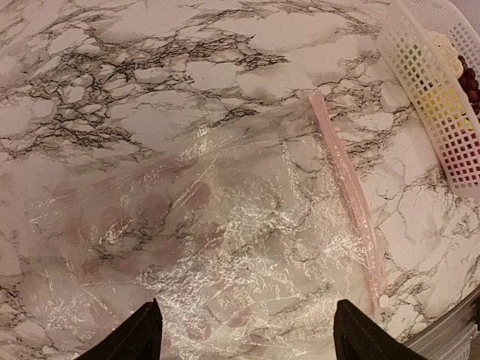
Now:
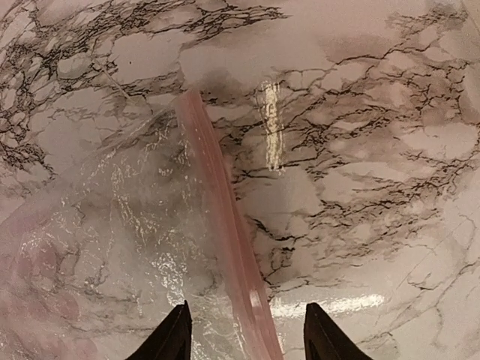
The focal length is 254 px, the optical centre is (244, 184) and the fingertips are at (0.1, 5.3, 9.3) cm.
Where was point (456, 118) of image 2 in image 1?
[379, 110]
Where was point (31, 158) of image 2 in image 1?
[113, 138]
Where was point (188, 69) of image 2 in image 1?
[243, 85]
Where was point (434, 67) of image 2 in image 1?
[364, 86]
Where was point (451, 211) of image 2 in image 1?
[388, 156]
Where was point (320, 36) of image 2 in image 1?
[307, 72]
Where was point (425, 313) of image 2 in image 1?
[393, 215]
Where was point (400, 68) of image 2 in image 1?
[347, 87]
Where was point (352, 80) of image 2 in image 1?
[326, 94]
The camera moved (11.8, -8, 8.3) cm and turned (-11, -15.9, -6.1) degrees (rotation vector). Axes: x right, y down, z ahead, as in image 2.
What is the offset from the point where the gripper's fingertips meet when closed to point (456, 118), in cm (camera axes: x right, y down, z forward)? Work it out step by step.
Match in image 1: (379, 110)
Lens distortion: noticeable, but triangulation still works here
Without the rotation = (379, 110) rotated by (11, 15.9, 6.1) degrees = (521, 52)
Shift in y = 52 - 118 = -66 px
Pixels from centre = 52 - 184 = -132 px
Depth = (focal length × move down - pixels from centre × move ahead) / shift = (254 × (-8) - (-132) × 8.3) / (-66) = (-2032 - (-1095.6)) / (-66) = -936.4 / (-66) = 14.2 cm
Right of the camera ≈ 16.1 cm
Down from the camera ≈ -5.1 cm
From the fingertips = (right, down, depth) - fingertips = (16.1, -5.1, 14.2) - (0.1, 5.3, 9.3) = (16.0, -10.4, 4.9) cm
Is that point where the fingertips would close? no
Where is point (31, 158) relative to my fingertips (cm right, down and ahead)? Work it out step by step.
Match in image 1: (113, 138)
Lens distortion: too large to triangulate
Depth by eye ≈ 15.6 cm
Right of the camera ≈ -17.5 cm
Down from the camera ≈ -2.2 cm
From the fingertips = (right, down, depth) - fingertips = (-17.5, -2.2, 15.6) - (0.1, 5.3, 9.3) = (-17.6, -7.5, 6.3) cm
Is that point where the fingertips would close? no
